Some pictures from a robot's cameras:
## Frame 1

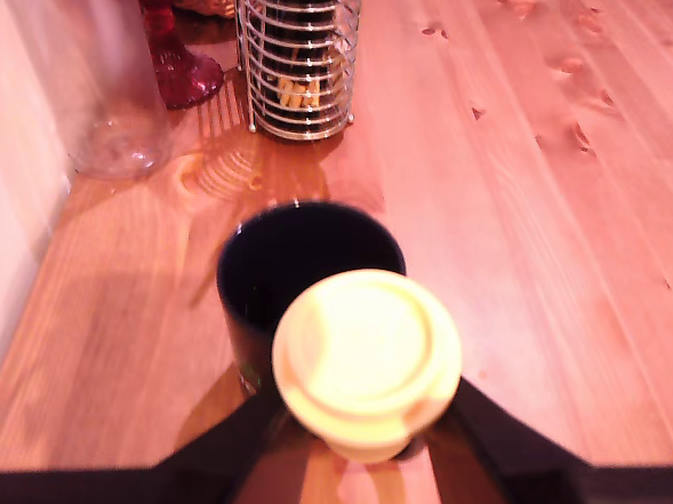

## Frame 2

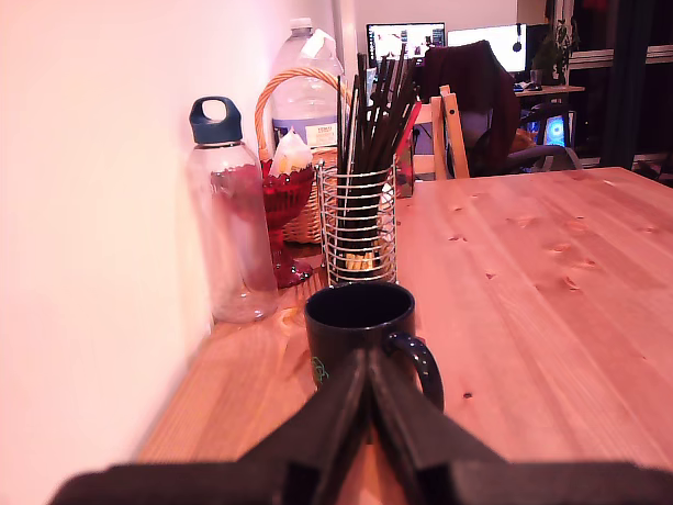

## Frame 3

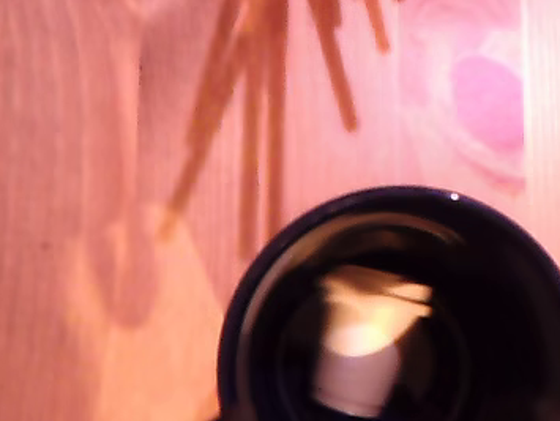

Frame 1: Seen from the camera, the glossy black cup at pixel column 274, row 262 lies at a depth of 0.258 m.
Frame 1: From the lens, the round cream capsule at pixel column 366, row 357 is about 0.093 m away.
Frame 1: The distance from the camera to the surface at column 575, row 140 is 0.452 m.
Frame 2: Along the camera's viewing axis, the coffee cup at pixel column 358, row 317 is 0.414 m out.
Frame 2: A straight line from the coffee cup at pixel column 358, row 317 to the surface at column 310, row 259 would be 0.333 m long.
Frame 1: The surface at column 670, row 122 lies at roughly 0.476 m from the camera.
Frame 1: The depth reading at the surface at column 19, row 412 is 0.276 m.
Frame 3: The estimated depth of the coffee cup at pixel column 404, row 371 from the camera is 0.214 m.
